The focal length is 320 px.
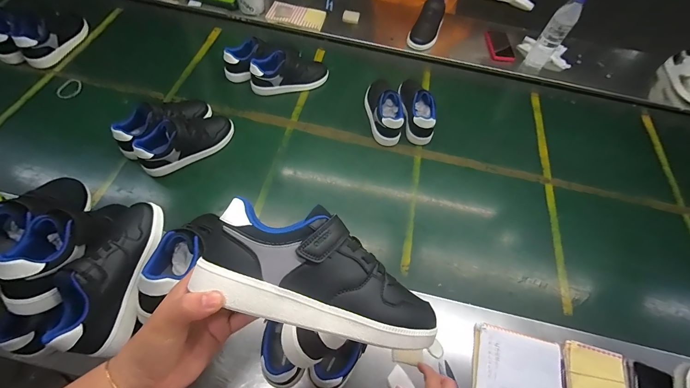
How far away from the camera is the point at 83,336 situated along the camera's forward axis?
408mm

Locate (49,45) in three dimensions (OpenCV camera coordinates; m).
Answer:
(-0.818, -0.412, 0.874)

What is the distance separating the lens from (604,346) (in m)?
0.61

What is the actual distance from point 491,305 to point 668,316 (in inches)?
17.12

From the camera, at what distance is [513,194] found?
80.3 centimetres

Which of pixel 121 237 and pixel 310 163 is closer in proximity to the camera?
pixel 121 237

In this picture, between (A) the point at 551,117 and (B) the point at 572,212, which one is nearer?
(A) the point at 551,117

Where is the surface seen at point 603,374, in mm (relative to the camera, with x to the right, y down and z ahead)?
(459, 322, 562)

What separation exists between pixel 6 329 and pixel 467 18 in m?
1.51

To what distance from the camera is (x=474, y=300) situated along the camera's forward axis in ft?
2.10

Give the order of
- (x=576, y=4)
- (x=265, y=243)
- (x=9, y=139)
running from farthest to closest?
(x=576, y=4) > (x=9, y=139) > (x=265, y=243)

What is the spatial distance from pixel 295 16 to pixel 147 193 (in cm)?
72.4

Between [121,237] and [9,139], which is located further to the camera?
[9,139]

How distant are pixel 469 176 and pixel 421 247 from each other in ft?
0.87

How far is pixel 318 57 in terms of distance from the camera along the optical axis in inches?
39.69

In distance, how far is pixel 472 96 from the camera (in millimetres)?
1030

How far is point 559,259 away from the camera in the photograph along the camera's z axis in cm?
70.9

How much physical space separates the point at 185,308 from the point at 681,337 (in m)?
1.00

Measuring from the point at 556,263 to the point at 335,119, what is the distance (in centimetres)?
72.6

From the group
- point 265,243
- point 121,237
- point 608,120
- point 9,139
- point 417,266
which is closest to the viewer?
point 265,243

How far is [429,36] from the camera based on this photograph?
1.02 m

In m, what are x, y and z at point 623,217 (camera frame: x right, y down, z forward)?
(0.944, 0.081, 1.071)

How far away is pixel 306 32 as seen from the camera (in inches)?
40.95
